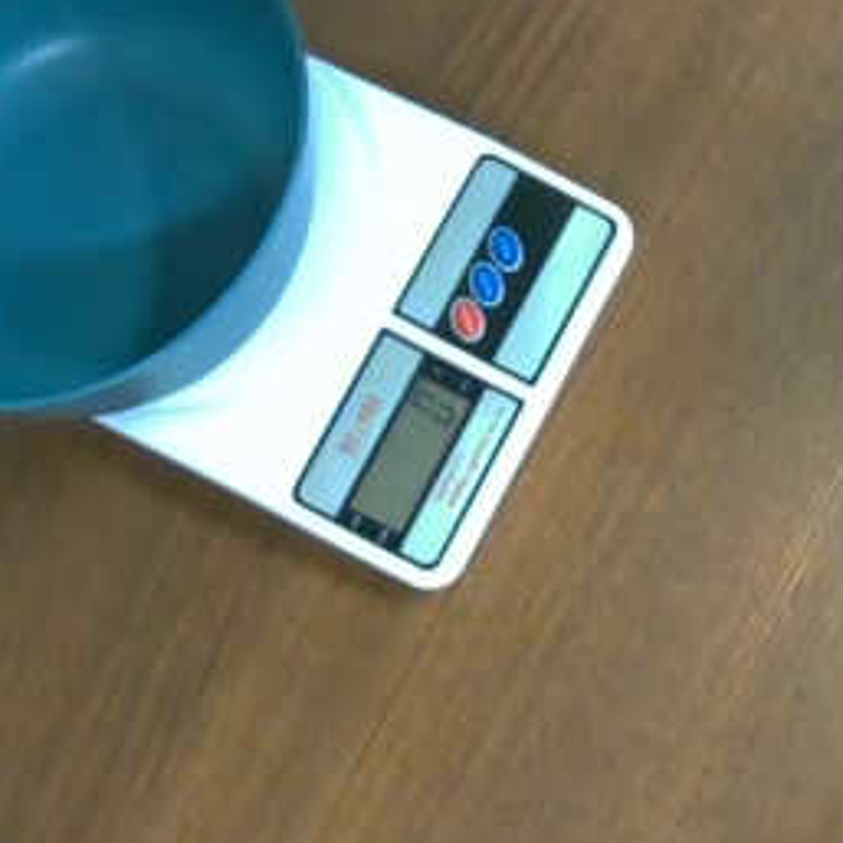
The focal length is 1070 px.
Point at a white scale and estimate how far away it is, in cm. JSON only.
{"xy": [365, 418], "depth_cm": 36.6}
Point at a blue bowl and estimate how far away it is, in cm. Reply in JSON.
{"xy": [24, 172], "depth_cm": 36.3}
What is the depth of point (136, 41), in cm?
36.1
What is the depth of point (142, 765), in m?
0.37
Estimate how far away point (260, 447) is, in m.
0.36
